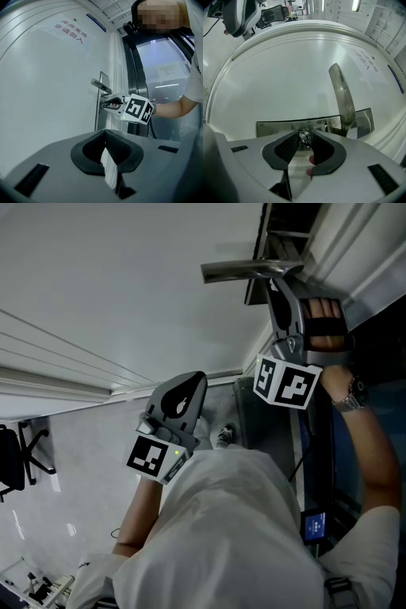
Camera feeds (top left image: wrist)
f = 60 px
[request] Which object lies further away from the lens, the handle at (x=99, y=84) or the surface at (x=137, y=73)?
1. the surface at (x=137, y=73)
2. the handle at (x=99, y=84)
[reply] 1. the surface at (x=137, y=73)
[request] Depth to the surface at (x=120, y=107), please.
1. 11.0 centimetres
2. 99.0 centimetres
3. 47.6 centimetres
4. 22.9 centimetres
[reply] 4. 22.9 centimetres
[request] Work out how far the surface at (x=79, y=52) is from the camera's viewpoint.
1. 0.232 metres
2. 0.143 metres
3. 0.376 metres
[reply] 1. 0.232 metres
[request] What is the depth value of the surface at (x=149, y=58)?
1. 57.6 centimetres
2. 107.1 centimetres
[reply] 1. 57.6 centimetres
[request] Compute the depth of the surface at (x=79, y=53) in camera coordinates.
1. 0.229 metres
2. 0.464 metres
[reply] 1. 0.229 metres
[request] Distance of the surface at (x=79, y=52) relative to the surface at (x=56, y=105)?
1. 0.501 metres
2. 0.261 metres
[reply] 2. 0.261 metres
